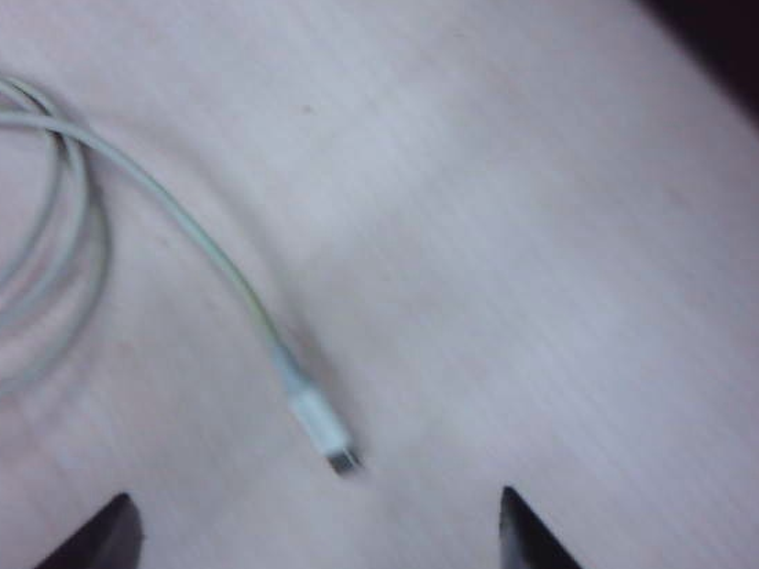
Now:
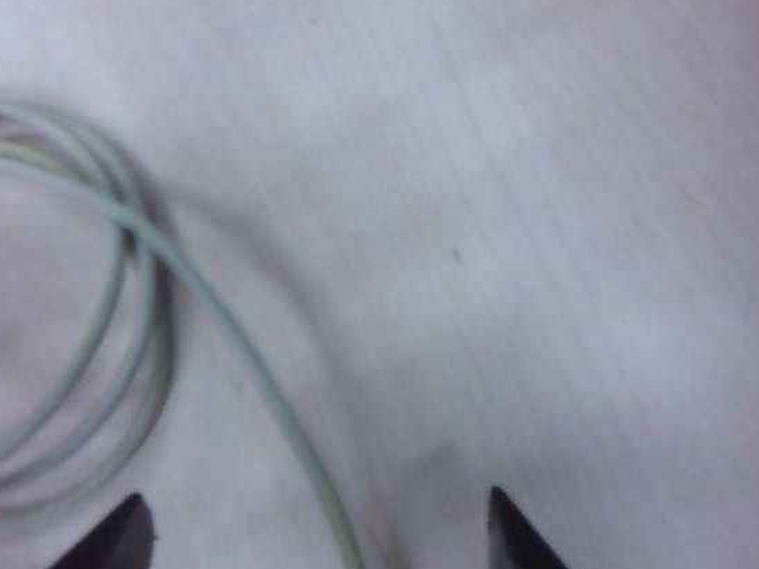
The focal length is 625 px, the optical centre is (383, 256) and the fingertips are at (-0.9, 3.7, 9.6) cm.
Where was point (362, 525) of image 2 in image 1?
[276, 318]
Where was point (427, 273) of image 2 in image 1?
[288, 124]
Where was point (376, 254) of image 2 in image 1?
[250, 121]
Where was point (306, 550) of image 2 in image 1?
[238, 349]
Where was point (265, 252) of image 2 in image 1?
[167, 139]
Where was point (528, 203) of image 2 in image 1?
[350, 61]
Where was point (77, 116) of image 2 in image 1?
[7, 72]
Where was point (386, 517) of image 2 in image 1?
[293, 308]
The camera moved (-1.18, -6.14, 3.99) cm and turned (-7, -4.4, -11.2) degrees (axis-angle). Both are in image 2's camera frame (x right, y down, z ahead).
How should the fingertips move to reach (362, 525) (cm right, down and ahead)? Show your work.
Match in image 1: (276, 318)
Lens distortion: small
With the camera's turn undone = (276, 318) rotated by (7, 4.4, 11.2) degrees = (322, 225)
Shift in y = 225 − 525 = -300 px
Pixels from centre = 225 − 256 = -31 px
Depth = (focal length × move down − pixels from centre × move ahead) ÷ shift = (625 × (-6.14) − (-31) × 3.99) ÷ (-300) = (-3837.5 − (-123.69)) ÷ (-300) = -3713.81 ÷ (-300) = 12.4 cm
Right of the camera = (x − centre x) × depth ÷ focal length = (362 − 383) × 12.4 ÷ 625 = -0.4 cm
Down from the camera = (y − centre y) × depth ÷ focal length = (525 − 256) × 12.4 ÷ 625 = 5.3 cm
Offset = (right, down, depth) − fingertips = (-0.4, 5.3, 12.4) − (-0.9, 3.7, 9.6) = (0.5, 1.6, 2.8) cm
If I closed now, would that point be between the fingertips? no
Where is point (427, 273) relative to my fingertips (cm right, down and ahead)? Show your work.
Match in image 1: (288, 124)
Lens distortion: small
With the camera's turn undone = (288, 124) rotated by (7, 4.4, 11.2) degrees = (370, 31)
Shift in y = 31 − 273 = -242 px
Pixels from centre = 31 − 256 = -225 px
Depth = (focal length × move down − pixels from centre × move ahead) ÷ shift = (625 × (-6.14) − (-225) × 3.99) ÷ (-242) = (-3837.5 − (-897.75)) ÷ (-242) = -2939.75 ÷ (-242) = 12.1 cm
Right of the camera = (x − centre x) × depth ÷ focal length = (427 − 383) × 12.1 ÷ 625 = 0.9 cm
Down from the camera = (y − centre y) × depth ÷ focal length = (273 − 256) × 12.1 ÷ 625 = 0.3 cm
Offset = (right, down, depth) − fingertips = (0.9, 0.3, 12.1) − (-0.9, 3.7, 9.6) = (1.8, -3.4, 2.5) cm
If I closed now, would that point be between the fingertips? no
